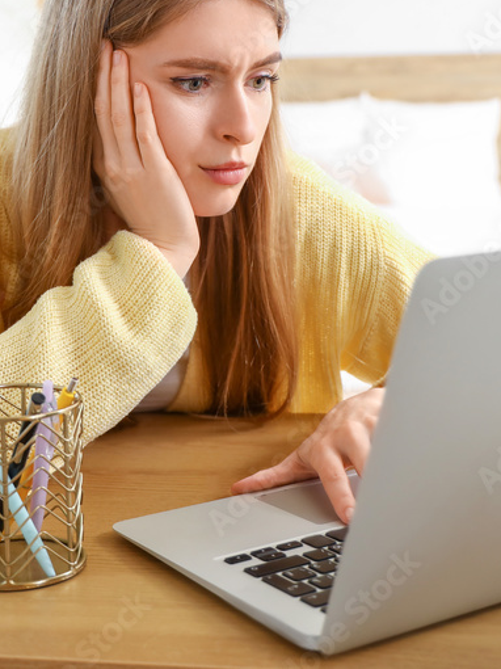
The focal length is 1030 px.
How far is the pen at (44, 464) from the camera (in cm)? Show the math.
Opposite edges: (51, 381), (36, 528)
Actual size parallel to the image plane ~ 9.5 cm
Apparent size = sqrt((51 - 36)**2 + (528 - 381)**2) = 148 px
Depth = focal length * actual size / apparent size = 1030 * 9.5 / 148 = 66.1 cm
